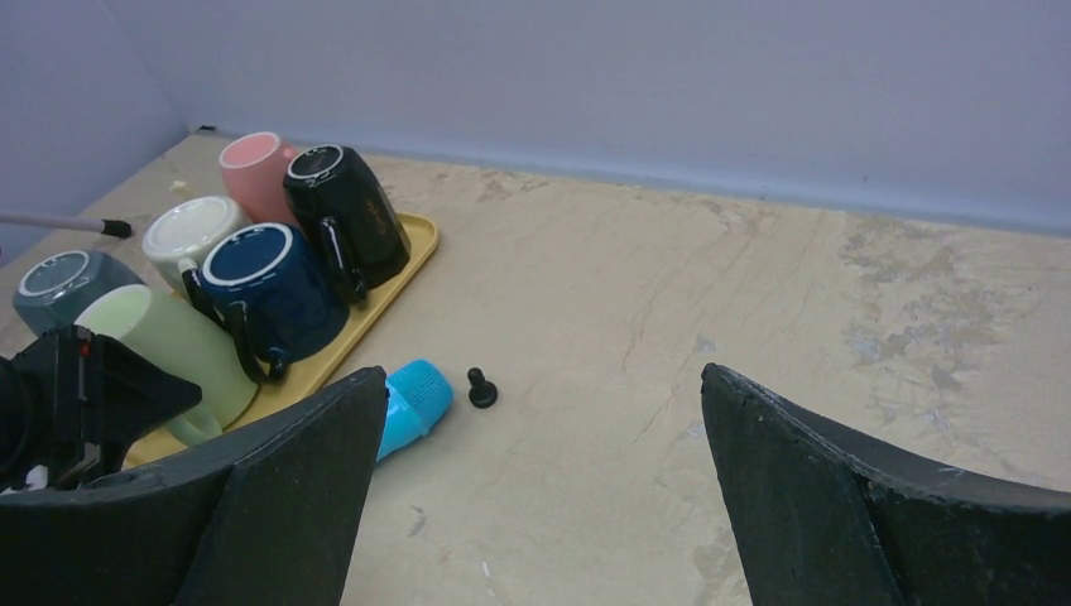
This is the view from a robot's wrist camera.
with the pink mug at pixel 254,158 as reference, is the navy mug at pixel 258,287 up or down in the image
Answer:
Down
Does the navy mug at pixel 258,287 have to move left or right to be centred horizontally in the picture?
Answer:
Right
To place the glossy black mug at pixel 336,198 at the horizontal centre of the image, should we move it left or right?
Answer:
Right
